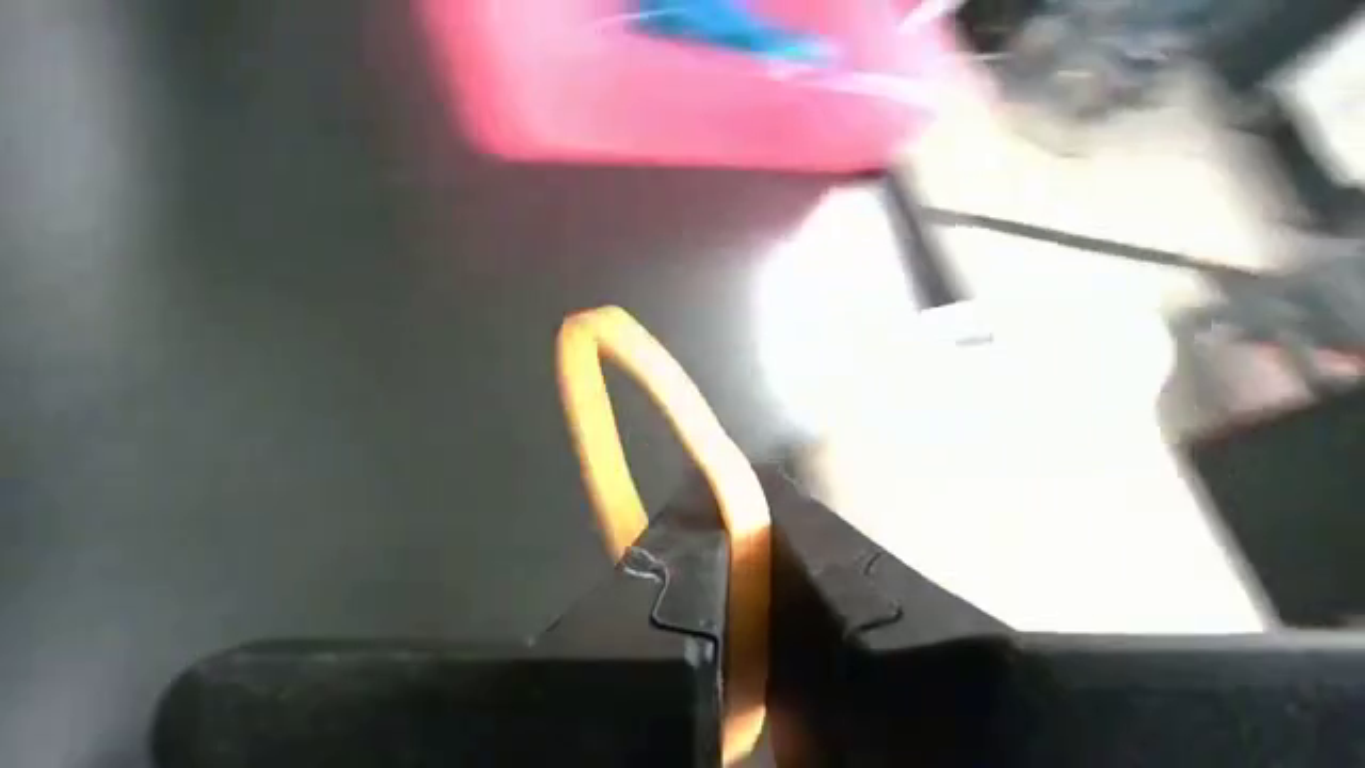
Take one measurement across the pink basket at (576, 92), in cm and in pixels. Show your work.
True size ≈ 21.0 cm
Opposite edges: (448, 85), (913, 85)
Size in pixels = 913 - 448 = 465 px
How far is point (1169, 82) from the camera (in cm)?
319.3
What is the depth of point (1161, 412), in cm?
217.4
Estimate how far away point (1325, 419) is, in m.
1.901
